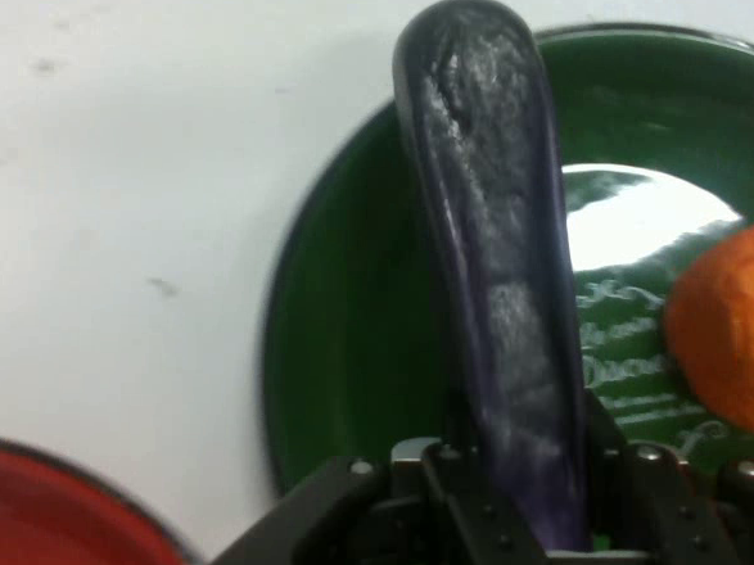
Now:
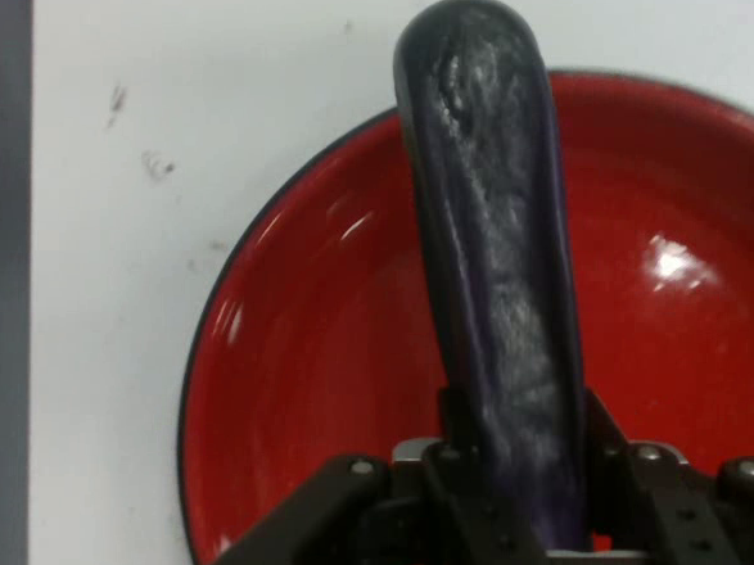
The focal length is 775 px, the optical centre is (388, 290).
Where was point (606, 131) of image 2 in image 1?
out of view
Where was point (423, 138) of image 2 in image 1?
moved
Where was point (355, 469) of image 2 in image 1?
on the gripper
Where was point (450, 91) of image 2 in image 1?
moved
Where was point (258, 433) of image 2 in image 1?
out of view
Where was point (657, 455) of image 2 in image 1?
on the gripper
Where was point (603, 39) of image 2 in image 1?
[19, 372]
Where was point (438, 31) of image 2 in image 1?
moved
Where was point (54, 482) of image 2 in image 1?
out of view
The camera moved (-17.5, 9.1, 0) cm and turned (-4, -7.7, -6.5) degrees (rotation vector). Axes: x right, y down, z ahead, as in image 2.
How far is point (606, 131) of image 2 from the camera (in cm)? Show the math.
In image 1: out of view, so can't triangulate
Depth ≈ 27.1 cm
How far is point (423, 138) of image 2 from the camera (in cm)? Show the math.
In image 1: it moved, so can't triangulate
Depth ≈ 16.6 cm
